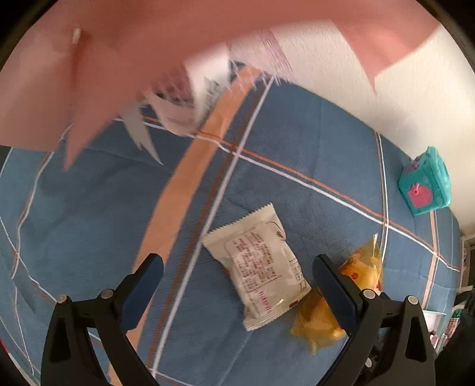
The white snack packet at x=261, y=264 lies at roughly 5.0 in from the camera.
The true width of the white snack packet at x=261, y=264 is 2.0 in.
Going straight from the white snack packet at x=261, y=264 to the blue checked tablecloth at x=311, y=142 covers 5.6 in.
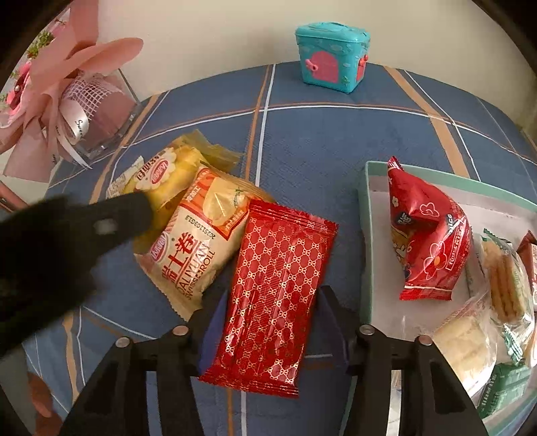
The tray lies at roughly 4.6 in from the camera.
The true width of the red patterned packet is 1.9 in.
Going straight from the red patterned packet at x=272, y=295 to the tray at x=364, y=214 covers 2.9 in.
